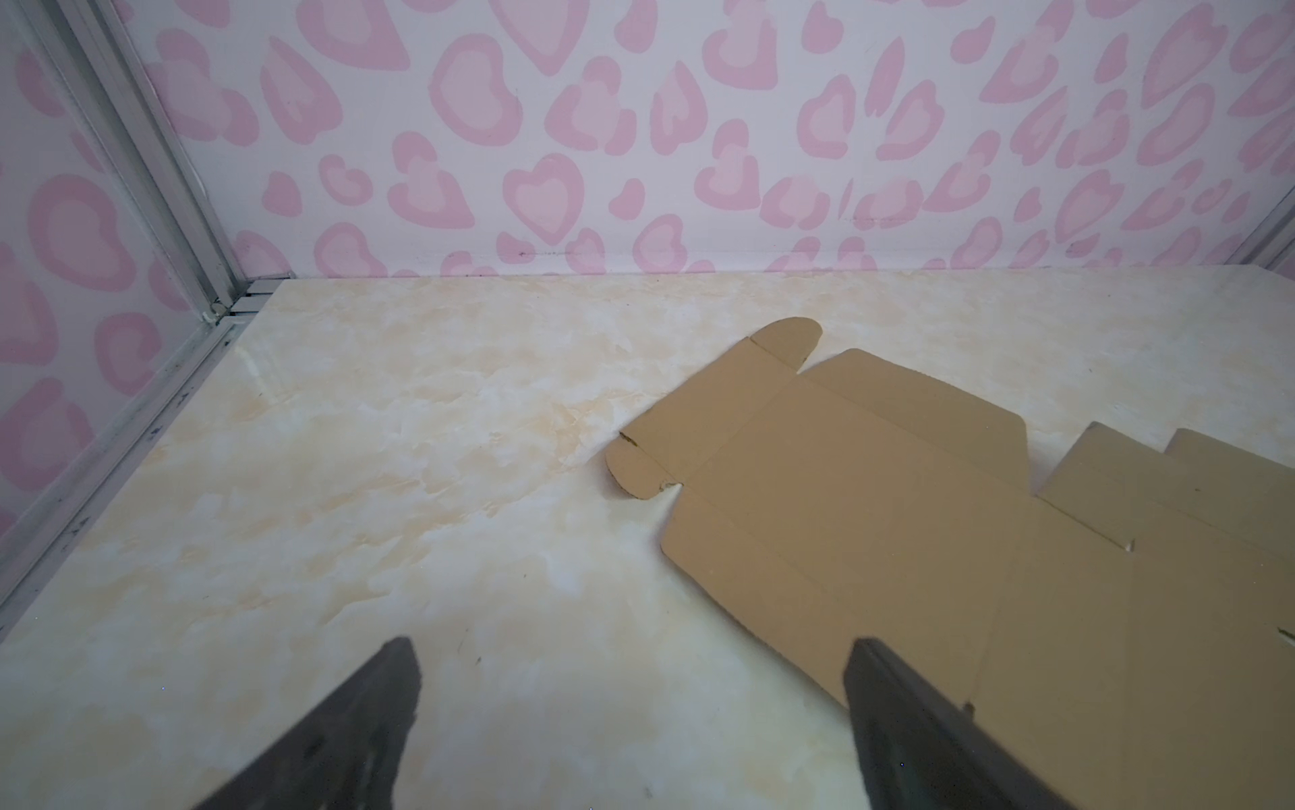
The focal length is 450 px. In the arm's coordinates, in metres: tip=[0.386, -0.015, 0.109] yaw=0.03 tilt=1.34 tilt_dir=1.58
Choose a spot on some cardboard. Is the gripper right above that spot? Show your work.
Cardboard: pixel (1090, 609)
Spot straight below the gripper: (607, 797)
Gap right in the picture ≈ 0.238 m
Gap up in the picture ≈ 0.068 m
Picture right, in the arm's axes = (cos(yaw), sin(yaw)) = (cos(0.03), sin(0.03)) = (1.000, 0.030)
Picture up, in the arm's axes = (-sin(yaw), cos(yaw)) = (-0.030, 1.000)
Move = gap right × picture right + gap up × picture up = 0.238 × (1.000, 0.030) + 0.068 × (-0.030, 1.000) = (0.236, 0.075) m
New position = tip + move = (0.386, -0.015) + (0.236, 0.075) = (0.622, 0.060) m
Distance to move = √(0.236² + 0.075²) = 0.248 m
Lined up (within 0.02 m)? 0.248 ≥ 0.02, so no
